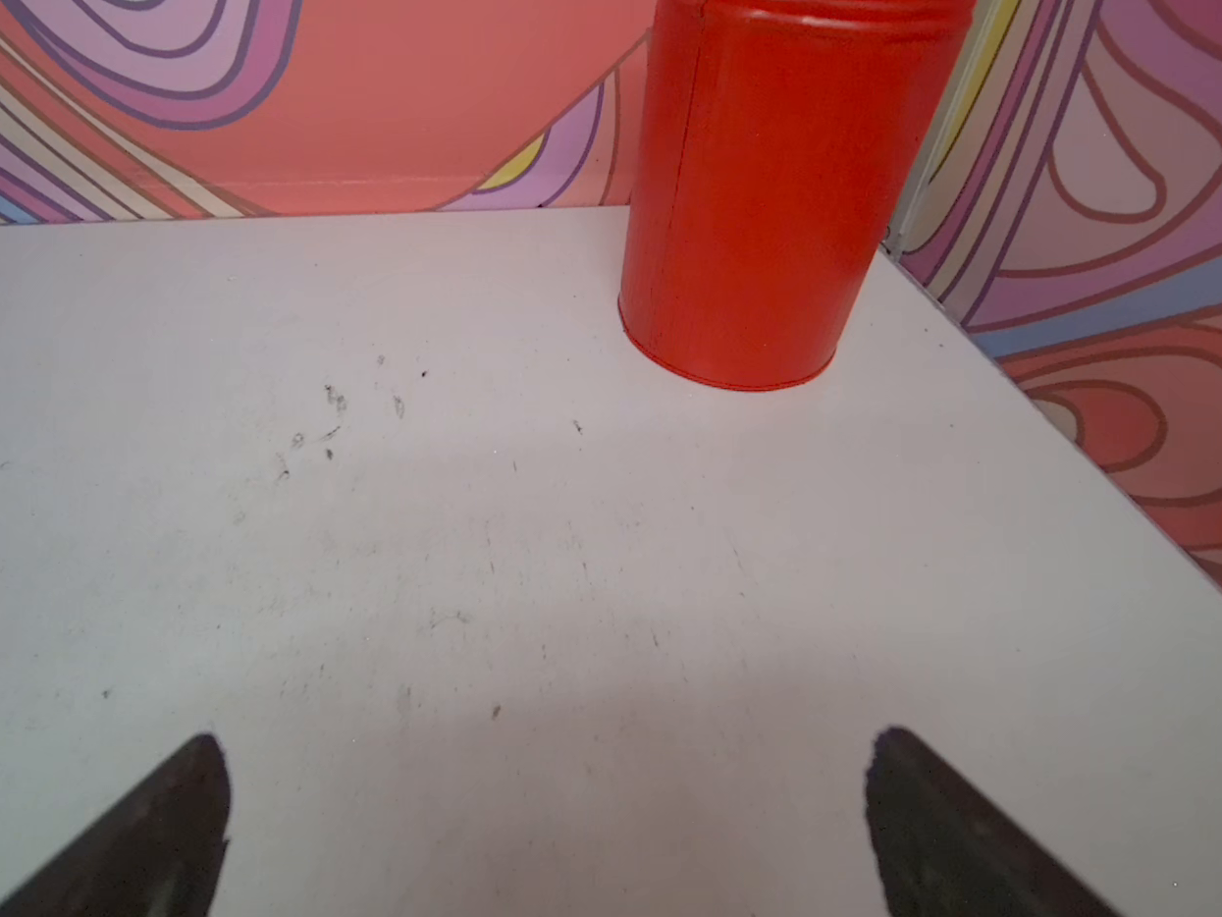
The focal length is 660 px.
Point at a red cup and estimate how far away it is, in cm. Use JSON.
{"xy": [813, 18], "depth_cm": 21.6}
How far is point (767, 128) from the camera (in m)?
0.239
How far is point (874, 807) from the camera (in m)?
0.093
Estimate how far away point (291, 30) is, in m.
0.370
